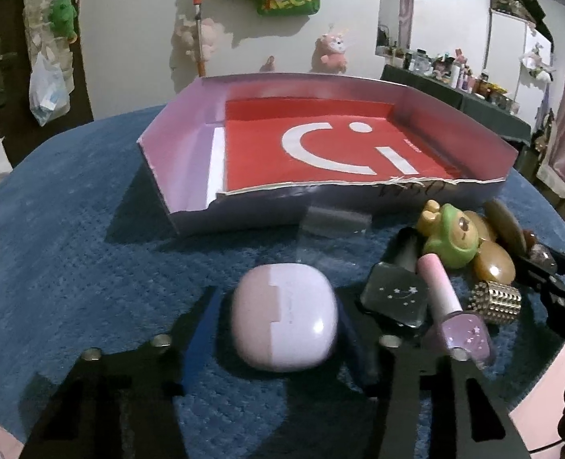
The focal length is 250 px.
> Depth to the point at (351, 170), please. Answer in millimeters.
About 223mm.
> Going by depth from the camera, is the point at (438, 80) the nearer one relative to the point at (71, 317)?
no
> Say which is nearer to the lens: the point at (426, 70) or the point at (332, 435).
The point at (332, 435) is closer to the camera.
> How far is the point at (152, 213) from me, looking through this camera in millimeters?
Around 171mm.
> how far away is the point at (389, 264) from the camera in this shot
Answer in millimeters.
121mm from the camera.
